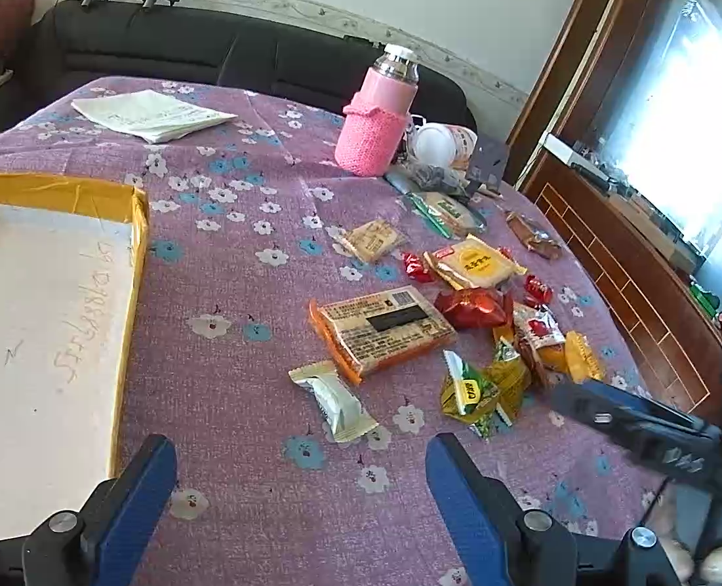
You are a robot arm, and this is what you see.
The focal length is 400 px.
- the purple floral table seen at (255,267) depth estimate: 311 mm
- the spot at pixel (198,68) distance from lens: 1219 mm
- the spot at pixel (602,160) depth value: 1361 mm
